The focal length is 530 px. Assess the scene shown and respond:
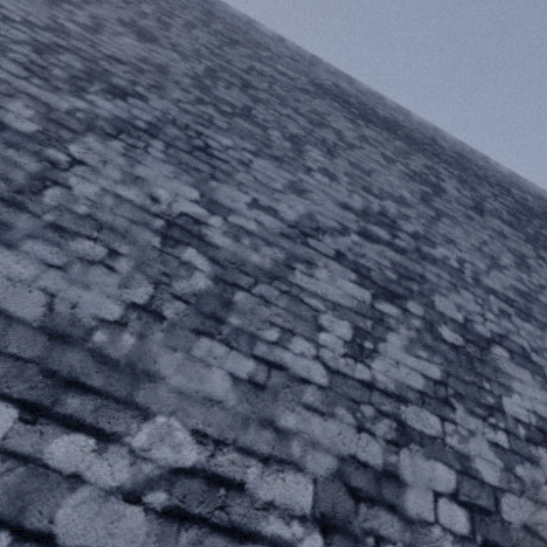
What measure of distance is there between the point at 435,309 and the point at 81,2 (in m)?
5.31

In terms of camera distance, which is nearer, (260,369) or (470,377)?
(260,369)

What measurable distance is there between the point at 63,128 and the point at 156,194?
35.5 inches

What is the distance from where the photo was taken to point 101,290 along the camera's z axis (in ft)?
11.0

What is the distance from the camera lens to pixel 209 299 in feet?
12.1

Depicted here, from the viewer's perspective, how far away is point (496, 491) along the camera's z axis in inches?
141

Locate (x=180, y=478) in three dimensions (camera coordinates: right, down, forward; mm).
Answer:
(-452, 1023, 2739)

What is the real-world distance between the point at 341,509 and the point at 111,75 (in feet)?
14.5

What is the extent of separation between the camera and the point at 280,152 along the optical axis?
565cm

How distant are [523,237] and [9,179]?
633 cm

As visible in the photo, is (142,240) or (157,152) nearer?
(142,240)

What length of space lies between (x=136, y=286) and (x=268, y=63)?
17.8 ft

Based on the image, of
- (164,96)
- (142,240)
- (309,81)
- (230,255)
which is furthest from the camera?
(309,81)

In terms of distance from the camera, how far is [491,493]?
3.55m

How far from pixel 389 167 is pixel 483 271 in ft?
6.20

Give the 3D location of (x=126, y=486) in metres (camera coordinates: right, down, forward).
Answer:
(-0.68, 1.00, 2.61)

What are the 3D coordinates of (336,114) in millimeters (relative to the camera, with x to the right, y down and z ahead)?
(918, -2278, 7448)

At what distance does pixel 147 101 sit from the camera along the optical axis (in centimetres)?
517

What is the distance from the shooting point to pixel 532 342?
523 centimetres

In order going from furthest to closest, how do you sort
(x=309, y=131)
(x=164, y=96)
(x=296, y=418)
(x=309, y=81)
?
(x=309, y=81)
(x=309, y=131)
(x=164, y=96)
(x=296, y=418)

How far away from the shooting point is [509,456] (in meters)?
3.89

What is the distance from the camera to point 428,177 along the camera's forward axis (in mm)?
7233

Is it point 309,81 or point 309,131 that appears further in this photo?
point 309,81
